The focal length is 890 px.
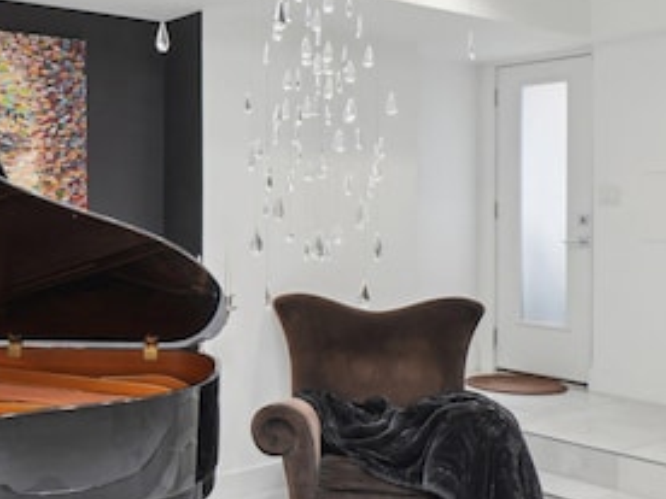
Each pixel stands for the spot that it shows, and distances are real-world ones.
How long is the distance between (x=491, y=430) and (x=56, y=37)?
261 centimetres

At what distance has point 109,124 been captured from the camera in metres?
4.37

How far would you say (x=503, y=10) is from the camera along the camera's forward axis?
16.7ft

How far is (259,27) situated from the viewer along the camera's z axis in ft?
15.2

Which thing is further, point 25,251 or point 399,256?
point 399,256

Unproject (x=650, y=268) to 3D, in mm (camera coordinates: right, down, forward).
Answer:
(1869, 105, 5843)

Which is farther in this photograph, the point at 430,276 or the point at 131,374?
the point at 430,276

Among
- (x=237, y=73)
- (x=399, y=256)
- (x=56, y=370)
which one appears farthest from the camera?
(x=399, y=256)

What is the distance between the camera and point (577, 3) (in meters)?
5.67

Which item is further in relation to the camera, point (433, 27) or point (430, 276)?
point (430, 276)

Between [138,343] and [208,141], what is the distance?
5.11 ft

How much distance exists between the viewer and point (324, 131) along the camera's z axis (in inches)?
196

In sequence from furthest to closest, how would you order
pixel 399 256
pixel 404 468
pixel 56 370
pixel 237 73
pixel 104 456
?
pixel 399 256 > pixel 237 73 > pixel 404 468 > pixel 56 370 > pixel 104 456

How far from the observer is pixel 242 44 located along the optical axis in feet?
15.0

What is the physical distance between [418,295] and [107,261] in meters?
3.23

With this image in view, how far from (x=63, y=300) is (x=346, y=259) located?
231cm

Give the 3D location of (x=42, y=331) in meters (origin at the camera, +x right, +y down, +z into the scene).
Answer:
(-1.07, 0.31, 3.15)

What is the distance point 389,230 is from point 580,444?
4.98 feet

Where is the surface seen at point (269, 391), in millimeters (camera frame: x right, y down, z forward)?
(-351, 753, 4769)

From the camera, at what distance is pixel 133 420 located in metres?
2.50

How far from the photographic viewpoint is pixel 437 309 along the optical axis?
178 inches

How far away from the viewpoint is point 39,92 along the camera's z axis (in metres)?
3.98

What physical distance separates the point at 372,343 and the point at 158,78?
1753 mm
